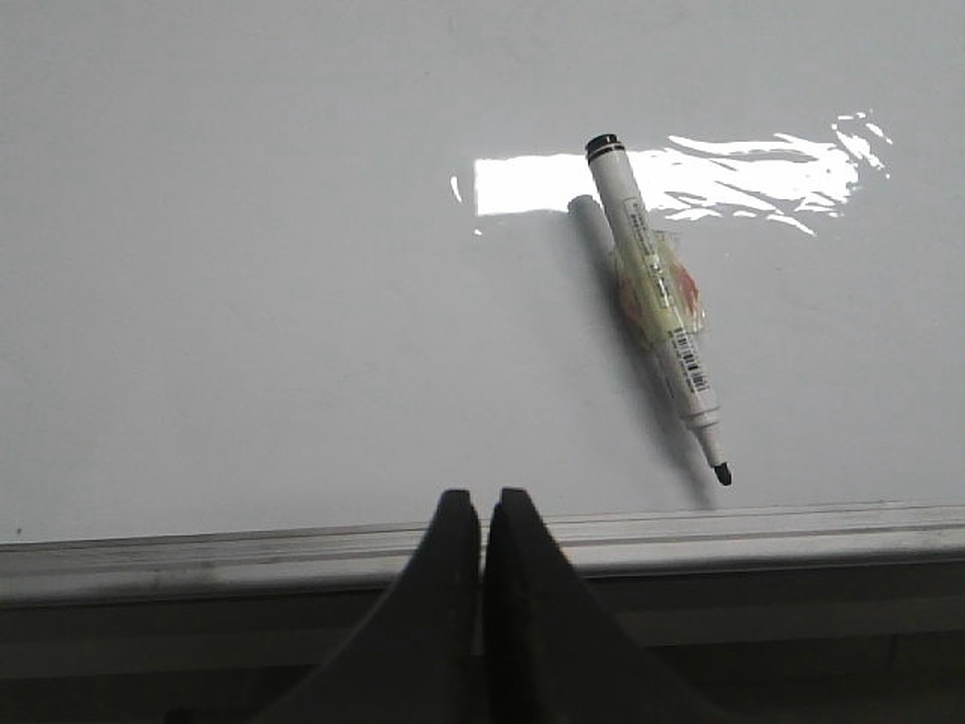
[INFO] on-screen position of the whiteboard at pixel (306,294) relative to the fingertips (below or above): Above
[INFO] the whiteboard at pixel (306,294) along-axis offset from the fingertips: 18.5 centimeters
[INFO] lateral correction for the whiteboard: Left
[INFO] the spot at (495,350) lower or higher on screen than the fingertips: Higher
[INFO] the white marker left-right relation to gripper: Right
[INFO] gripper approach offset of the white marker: 15.7 centimeters
